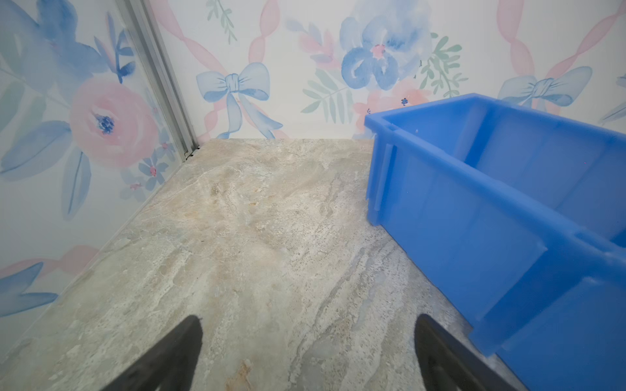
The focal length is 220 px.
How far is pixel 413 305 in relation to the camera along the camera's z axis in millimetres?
189

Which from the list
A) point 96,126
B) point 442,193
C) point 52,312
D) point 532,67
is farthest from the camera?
point 532,67

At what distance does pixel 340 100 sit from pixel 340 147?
9.3 centimetres

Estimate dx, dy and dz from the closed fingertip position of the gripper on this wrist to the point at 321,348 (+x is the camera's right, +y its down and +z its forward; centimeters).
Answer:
(1.0, 5.8, 7.4)

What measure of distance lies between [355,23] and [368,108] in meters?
0.134

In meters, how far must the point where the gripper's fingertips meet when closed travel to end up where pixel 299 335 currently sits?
0.098

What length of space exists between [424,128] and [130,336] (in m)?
0.338

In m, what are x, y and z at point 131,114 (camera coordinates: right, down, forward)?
(-0.297, -0.133, 0.368)

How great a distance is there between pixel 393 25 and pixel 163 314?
0.484 metres

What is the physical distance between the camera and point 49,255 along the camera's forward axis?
0.858 ft

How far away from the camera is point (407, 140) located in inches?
6.83

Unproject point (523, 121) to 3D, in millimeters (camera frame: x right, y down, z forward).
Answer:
(212, -72, 216)

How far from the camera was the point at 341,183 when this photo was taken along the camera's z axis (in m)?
0.327

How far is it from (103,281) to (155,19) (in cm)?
40.3

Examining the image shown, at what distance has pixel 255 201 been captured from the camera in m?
0.307

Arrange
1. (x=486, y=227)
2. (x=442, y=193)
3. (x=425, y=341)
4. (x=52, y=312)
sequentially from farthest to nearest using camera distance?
1. (x=52, y=312)
2. (x=442, y=193)
3. (x=486, y=227)
4. (x=425, y=341)

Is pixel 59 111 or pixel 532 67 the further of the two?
pixel 532 67

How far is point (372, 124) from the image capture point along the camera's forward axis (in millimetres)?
208

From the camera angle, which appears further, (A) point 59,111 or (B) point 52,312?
(A) point 59,111

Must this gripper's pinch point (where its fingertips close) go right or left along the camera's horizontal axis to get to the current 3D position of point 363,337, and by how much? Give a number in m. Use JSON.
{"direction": "right", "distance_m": 0.043}

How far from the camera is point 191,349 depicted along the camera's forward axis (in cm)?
8.6

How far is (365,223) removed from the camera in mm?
264

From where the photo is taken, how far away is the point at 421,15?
1.157 feet

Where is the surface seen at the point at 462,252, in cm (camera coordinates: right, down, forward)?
(11.2, 3.6, 15.9)

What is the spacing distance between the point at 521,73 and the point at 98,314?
66.9 cm

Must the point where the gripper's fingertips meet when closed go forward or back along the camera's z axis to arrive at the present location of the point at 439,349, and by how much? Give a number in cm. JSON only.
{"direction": "back", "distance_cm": 1.8}

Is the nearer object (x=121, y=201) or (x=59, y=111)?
(x=59, y=111)
